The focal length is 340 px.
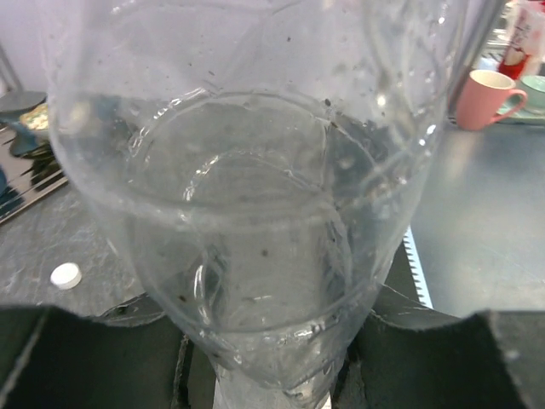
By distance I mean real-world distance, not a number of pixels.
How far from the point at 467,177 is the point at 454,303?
0.919 ft

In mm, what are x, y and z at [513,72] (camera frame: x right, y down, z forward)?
(586, -331, 821)

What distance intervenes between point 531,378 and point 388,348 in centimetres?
2.9

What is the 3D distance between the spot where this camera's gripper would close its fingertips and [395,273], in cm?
35.3

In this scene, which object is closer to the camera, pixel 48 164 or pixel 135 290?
pixel 135 290

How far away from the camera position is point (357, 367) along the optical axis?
8.2 centimetres

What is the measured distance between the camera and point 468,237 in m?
0.51

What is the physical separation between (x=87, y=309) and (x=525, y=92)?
3.042ft

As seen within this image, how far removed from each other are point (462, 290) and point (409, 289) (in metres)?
0.07

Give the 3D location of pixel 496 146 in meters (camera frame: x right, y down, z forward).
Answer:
(0.453, -0.124, 0.684)

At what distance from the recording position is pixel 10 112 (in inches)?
24.07

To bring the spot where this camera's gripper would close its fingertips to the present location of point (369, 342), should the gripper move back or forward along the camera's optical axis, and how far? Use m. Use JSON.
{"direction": "back", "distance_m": 0.079}

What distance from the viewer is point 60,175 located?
55.3 cm

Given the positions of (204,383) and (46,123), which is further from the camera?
(46,123)

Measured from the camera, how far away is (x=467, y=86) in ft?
2.21

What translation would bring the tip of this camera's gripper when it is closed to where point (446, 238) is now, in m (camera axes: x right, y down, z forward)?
(0.258, 0.030, 0.354)

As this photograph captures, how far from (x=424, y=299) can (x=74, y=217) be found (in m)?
0.51

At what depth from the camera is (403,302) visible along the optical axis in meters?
0.08

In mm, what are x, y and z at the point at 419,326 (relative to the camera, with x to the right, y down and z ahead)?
(26, 22, 61)

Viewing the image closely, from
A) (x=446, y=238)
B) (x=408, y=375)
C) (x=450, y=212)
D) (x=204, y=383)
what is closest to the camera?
(x=408, y=375)

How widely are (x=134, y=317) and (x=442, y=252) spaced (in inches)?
19.48

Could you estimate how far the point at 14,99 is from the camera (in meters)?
0.72

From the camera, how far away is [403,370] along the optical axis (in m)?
0.06

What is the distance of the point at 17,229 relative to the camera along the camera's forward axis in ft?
1.55

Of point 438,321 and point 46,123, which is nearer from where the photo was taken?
point 438,321

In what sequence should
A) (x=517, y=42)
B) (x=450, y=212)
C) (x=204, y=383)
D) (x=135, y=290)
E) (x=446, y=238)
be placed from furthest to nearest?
(x=517, y=42), (x=450, y=212), (x=446, y=238), (x=135, y=290), (x=204, y=383)

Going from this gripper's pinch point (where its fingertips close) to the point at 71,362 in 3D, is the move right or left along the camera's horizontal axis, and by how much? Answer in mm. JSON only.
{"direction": "left", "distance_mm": 24}
